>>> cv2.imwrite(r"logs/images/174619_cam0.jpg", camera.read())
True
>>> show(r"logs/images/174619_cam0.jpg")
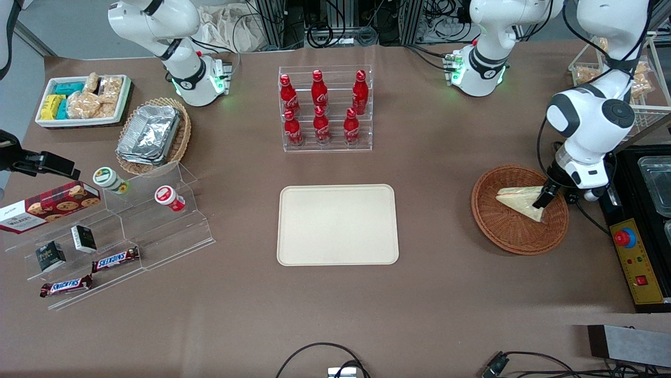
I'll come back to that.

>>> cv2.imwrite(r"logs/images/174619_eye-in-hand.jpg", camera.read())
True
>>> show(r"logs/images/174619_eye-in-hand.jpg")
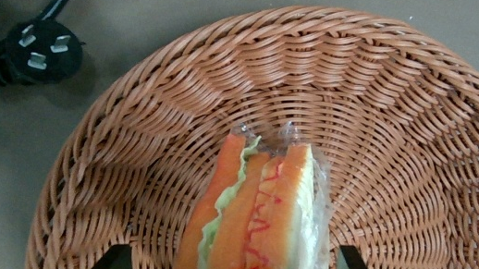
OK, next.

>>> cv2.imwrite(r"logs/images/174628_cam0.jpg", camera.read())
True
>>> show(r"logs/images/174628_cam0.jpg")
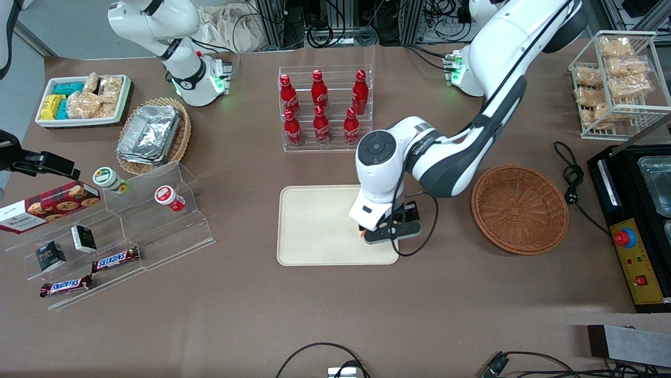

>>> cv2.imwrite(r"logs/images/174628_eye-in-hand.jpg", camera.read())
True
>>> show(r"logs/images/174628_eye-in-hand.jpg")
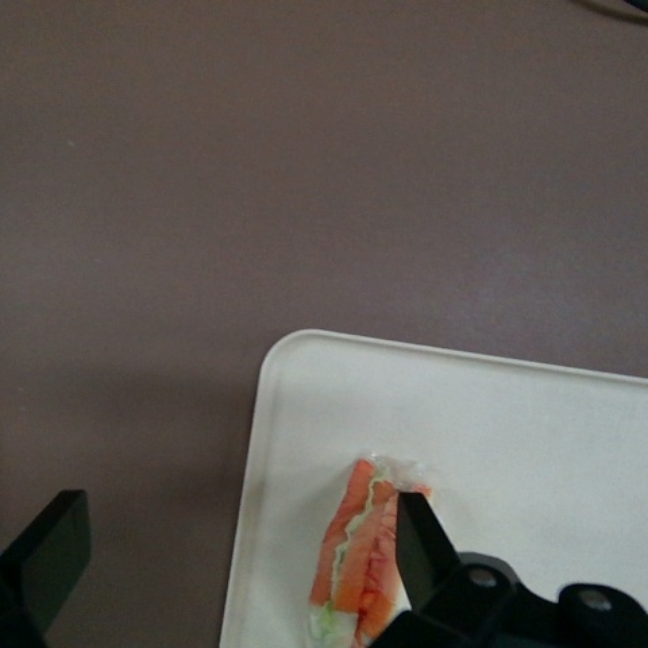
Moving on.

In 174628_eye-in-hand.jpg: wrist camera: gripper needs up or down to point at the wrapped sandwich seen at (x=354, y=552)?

Move down in the image.

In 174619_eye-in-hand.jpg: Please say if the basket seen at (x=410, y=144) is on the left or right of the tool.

Looks like right.

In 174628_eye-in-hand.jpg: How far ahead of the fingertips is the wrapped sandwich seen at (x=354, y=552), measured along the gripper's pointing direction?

Estimated 9.9 cm.

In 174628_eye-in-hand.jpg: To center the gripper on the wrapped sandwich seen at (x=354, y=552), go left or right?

My answer: right.

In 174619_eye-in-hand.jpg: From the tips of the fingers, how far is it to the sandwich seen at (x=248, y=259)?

The gap is 3.8 cm.

